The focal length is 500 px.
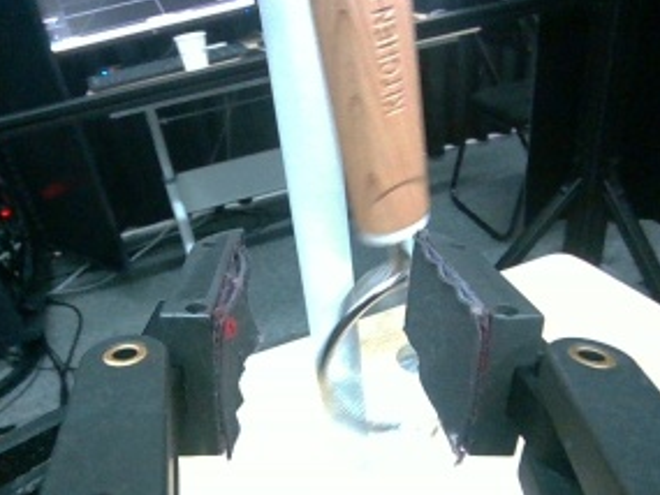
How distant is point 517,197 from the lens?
192.8cm

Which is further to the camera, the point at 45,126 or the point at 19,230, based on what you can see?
the point at 19,230

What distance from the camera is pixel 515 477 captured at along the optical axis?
39.3 cm

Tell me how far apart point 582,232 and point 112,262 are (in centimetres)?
141.5

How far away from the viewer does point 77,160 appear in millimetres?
1441

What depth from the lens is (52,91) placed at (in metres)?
1.376

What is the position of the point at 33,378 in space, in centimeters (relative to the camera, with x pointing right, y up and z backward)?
(-84.0, -37.2, -133.4)

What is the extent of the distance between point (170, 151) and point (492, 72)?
1203mm

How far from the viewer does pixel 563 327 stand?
1.728ft

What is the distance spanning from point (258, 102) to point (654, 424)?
1.725 metres

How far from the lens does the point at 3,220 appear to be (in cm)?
156.6

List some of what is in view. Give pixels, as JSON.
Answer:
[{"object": "metal ring", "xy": [360, 352]}, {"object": "white pole", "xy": [309, 153]}]

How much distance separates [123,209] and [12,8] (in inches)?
29.20

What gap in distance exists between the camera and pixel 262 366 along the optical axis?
1.689ft

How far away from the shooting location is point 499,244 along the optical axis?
1.674 m

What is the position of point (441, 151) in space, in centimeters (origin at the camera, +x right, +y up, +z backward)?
(49.7, 43.6, -234.5)

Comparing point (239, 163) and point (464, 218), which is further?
point (464, 218)

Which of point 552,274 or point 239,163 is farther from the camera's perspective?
point 239,163
